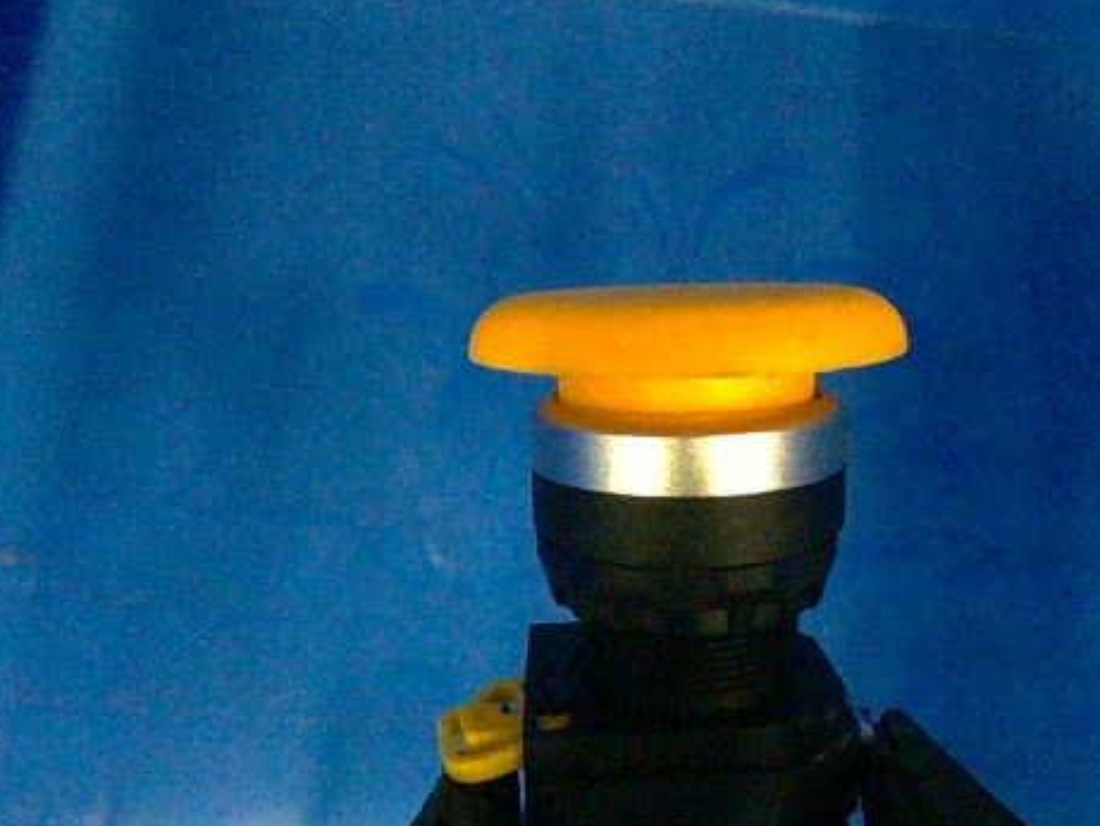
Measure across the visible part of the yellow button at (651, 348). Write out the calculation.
Actual size ≈ 3.7 cm
Endpoints: (471, 348), (905, 348)
Size in pixels = 905 − 471 = 434 px
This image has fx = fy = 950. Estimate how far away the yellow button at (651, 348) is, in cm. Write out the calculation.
Depth = focal length × actual size / size in pixels = 950 × 3.7 / 434 = 8.1 cm
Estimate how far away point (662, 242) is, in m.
0.232
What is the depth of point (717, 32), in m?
0.245
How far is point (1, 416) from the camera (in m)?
0.210
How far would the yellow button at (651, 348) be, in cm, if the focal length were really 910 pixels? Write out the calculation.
Depth = focal length × actual size / size in pixels = 910 × 3.7 / 434 = 7.8 cm
